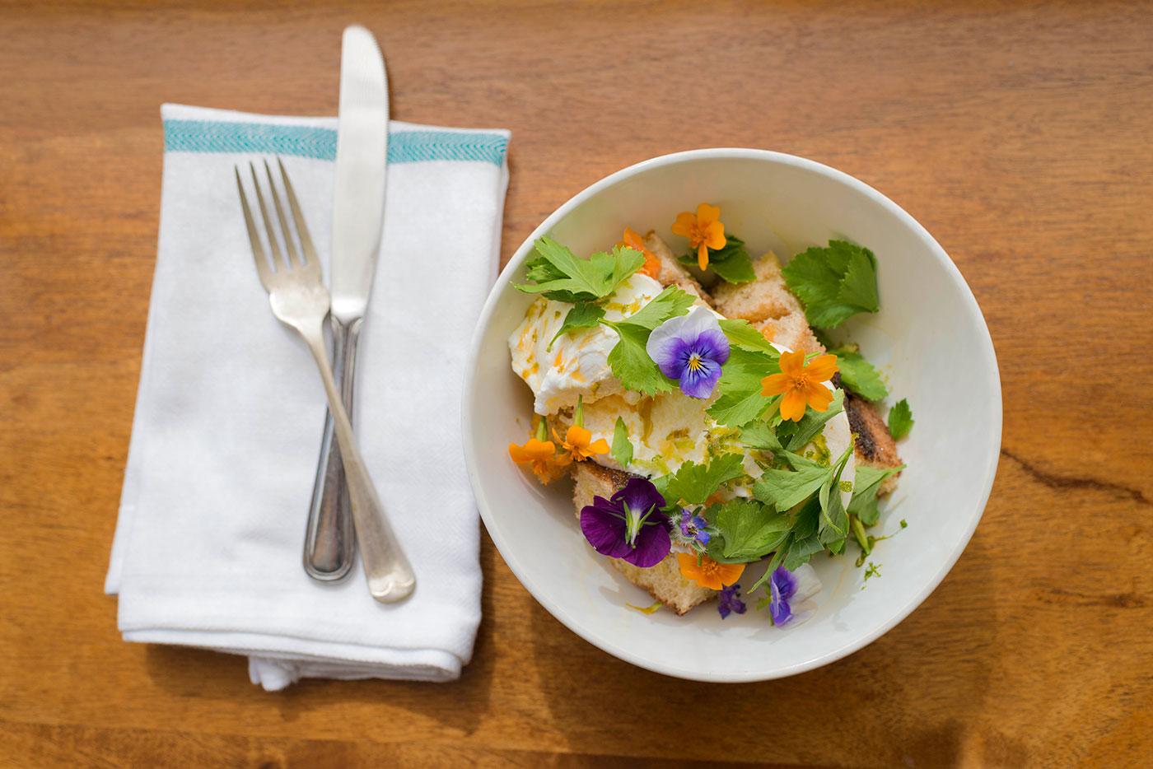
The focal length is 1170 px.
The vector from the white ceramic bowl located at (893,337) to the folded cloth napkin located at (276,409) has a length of 10 inches.
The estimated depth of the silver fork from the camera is 20 inches.
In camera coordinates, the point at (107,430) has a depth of 20 inches.
